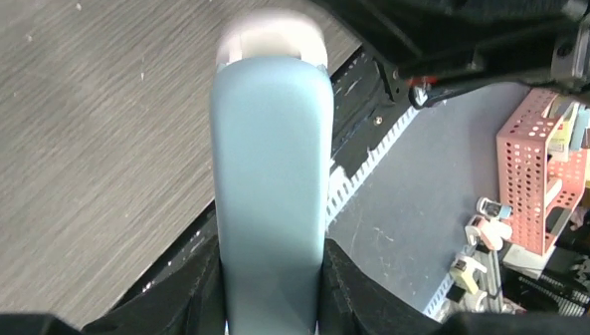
**Estimate, in the real 3D scene, the distance from the point at 130,315 to the point at 140,309. (Unit: metres)**
0.004 meters.

**Estimate, in the real 3D scene, the distance from the point at 525,15 to the point at 388,167.
(a) 0.376 meters (b) 0.646 meters**
(a) 0.376 meters

**Estimate, in the real 3D scene, the distance from the point at 193,316 to the point at 119,45.
(a) 0.150 meters (b) 0.240 meters (c) 0.094 meters**
(b) 0.240 meters

**From the camera's point of view, is the point at 140,309 more than 0.1 meters away?
(a) Yes (b) No**
(b) No

**Estimate the camera's range to the point at 388,167.
(a) 0.321 meters (b) 0.535 meters**
(b) 0.535 meters

**Could you estimate how far the point at 193,316 is from the camera?
(a) 0.149 meters (b) 0.085 meters**
(b) 0.085 meters

**How much distance separates the camera from the point at 525,15?
(a) 0.055 meters (b) 0.165 meters (c) 0.095 meters**
(b) 0.165 meters

